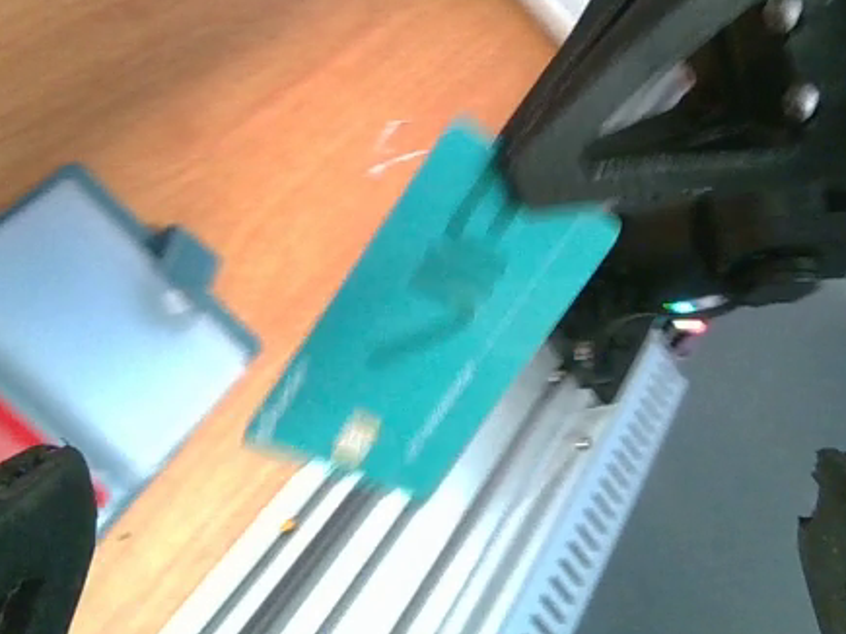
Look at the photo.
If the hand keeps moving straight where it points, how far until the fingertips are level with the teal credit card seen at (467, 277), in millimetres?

Approx. 77 mm.

